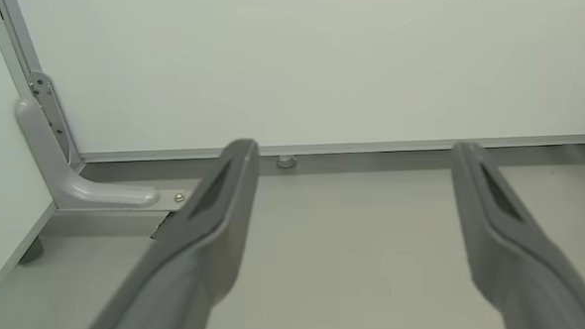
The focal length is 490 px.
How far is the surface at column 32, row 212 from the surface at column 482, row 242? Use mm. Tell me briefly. About 760 millimeters, straight-line.
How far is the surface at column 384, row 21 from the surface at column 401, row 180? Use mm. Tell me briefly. About 302 millimeters, straight-line.
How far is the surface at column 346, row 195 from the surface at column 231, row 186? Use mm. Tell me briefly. About 779 millimeters, straight-line.
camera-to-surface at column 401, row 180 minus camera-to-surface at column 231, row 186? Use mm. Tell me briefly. Depth difference is 787 millimeters.
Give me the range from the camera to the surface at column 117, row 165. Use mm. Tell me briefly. It's roughly 937 millimeters from the lens.
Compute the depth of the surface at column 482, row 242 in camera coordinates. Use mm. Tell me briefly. 87 millimeters.
